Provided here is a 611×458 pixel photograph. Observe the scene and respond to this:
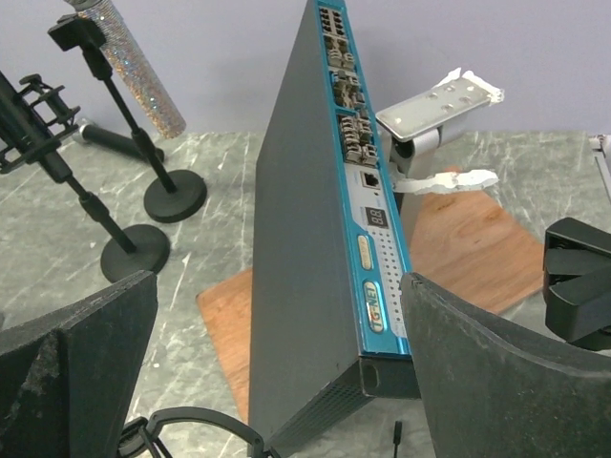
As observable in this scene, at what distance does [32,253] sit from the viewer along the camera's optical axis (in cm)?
68.1

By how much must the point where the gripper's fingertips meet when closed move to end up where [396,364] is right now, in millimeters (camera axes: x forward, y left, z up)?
(70, -58, -53)

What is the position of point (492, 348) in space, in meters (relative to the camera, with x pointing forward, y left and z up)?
(0.081, -0.036, -0.023)

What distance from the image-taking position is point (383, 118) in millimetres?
349

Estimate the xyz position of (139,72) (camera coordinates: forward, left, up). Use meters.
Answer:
(0.488, 0.199, 0.189)

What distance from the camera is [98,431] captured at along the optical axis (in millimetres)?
104

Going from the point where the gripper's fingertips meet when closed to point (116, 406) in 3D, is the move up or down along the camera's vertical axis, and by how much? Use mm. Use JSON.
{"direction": "down", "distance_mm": 32}

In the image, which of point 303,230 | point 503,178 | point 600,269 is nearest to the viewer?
point 600,269

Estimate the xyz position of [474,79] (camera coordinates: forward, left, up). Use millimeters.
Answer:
(374, -152, 134)

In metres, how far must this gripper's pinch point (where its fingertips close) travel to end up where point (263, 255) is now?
0.355

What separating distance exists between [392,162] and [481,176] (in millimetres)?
80

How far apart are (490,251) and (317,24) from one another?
14.07 inches

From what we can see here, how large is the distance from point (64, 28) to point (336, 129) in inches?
13.99

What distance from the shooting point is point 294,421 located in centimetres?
31.3

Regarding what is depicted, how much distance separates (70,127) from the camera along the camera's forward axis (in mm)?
377

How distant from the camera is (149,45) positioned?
26.30 inches

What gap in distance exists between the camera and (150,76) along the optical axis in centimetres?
50.3

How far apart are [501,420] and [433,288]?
48mm

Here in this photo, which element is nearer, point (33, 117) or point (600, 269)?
point (600, 269)

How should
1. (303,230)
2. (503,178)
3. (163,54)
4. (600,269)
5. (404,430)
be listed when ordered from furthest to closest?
(163,54) > (503,178) > (404,430) > (303,230) > (600,269)

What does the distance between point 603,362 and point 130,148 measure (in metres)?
0.811

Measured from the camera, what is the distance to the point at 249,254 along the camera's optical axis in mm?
620

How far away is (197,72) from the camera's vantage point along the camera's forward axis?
27.45 inches

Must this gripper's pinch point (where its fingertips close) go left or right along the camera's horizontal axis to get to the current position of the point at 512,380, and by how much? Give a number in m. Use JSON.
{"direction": "right", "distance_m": 0.047}

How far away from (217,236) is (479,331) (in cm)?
58.5

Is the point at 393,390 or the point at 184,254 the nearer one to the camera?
the point at 393,390

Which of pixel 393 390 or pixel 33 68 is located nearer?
pixel 393 390
